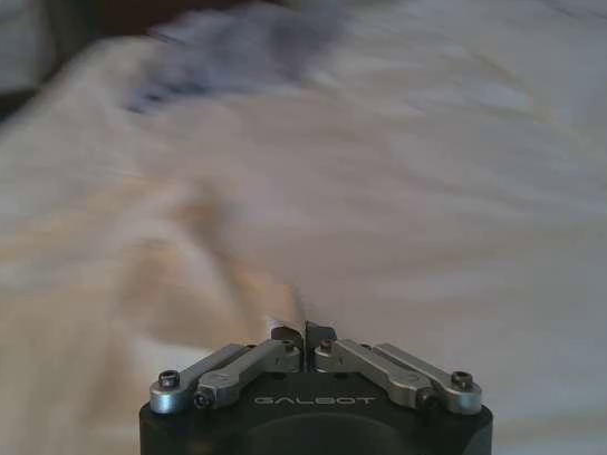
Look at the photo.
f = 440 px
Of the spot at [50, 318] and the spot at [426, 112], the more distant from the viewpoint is the spot at [426, 112].
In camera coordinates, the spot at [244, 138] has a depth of 28.0 in.
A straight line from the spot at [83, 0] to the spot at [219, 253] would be 124.5 in long.
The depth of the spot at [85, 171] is 27.9 in.
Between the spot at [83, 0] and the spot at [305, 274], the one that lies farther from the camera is the spot at [83, 0].
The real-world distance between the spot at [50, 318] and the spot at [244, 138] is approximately 15.7 in.
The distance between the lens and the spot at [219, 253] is 19.3 in.
